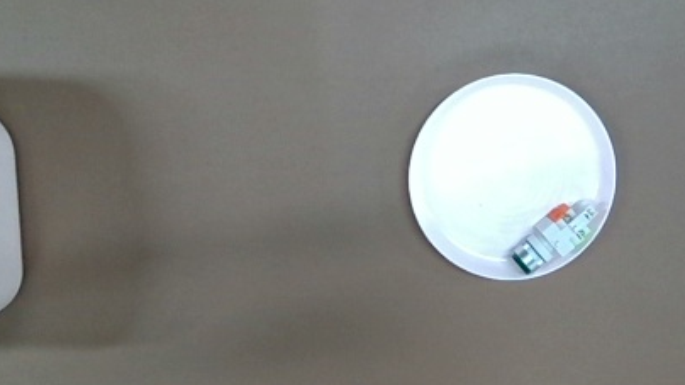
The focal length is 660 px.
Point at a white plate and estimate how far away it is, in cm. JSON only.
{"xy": [512, 146], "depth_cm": 59.4}
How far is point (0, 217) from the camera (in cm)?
56.2
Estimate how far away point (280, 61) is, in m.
0.589
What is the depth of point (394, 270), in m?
0.617
